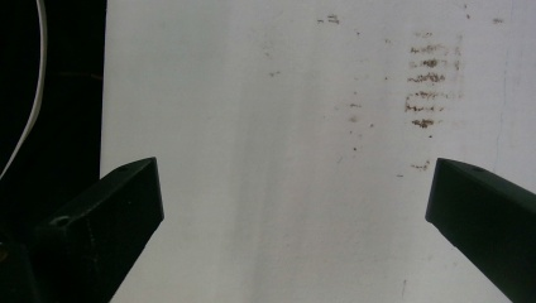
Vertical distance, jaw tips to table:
9.2cm
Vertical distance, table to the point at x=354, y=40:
0.0cm
